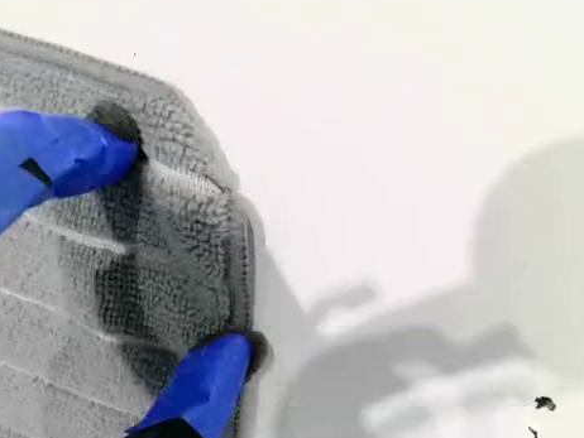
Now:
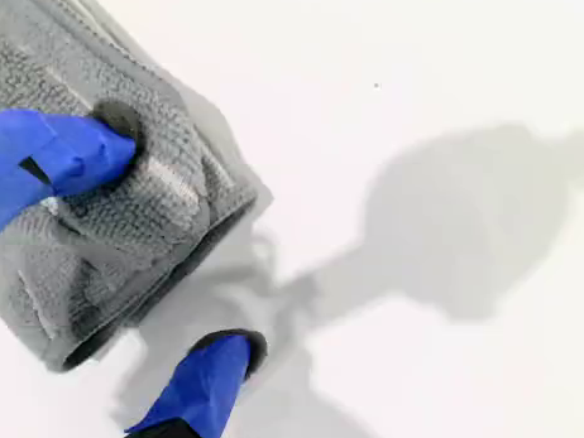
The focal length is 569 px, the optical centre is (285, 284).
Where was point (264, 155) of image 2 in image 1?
out of view
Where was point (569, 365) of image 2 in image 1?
out of view
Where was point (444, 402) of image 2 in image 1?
out of view
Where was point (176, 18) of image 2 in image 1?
out of view
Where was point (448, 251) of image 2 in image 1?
out of view
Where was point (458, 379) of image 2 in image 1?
out of view
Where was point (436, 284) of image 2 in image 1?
out of view
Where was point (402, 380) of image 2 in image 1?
out of view
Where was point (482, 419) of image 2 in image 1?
out of view
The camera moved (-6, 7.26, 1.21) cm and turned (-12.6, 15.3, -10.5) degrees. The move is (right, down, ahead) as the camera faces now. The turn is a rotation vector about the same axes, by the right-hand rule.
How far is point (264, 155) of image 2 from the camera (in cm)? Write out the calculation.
In image 1: out of view, so can't triangulate
Depth by eye ~ 16.3 cm
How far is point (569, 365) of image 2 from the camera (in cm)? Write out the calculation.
In image 1: out of view, so can't triangulate
Depth by eye ~ 16.5 cm
